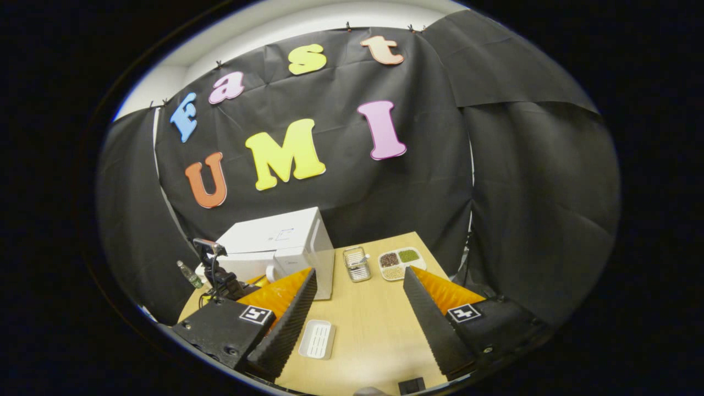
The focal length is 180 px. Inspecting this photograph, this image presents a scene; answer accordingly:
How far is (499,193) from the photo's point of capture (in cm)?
63.5

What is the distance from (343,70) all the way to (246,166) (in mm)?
714

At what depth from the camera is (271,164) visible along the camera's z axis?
0.758m

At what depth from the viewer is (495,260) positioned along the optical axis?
73.6 cm

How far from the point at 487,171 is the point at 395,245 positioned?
61.4cm

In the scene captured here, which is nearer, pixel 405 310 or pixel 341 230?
pixel 405 310

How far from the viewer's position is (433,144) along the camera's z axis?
0.743 m

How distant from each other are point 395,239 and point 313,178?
0.489m

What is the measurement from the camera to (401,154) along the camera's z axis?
0.758 metres

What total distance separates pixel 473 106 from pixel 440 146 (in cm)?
30.2

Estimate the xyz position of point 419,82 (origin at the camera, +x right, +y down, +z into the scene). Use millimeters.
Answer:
(318, -662, 622)

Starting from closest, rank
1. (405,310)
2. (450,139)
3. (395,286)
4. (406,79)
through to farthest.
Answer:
(405,310), (395,286), (406,79), (450,139)

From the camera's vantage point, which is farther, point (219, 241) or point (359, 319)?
point (219, 241)

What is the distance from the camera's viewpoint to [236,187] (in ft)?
2.487

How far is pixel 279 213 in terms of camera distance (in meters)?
0.833

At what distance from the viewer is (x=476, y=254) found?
0.909 metres

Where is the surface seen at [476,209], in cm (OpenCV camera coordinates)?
(69.6, 4.4, 82.9)

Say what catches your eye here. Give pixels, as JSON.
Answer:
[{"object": "bottle", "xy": [190, 274]}, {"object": "small white tray", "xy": [318, 339]}, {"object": "wire basket", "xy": [356, 264]}]
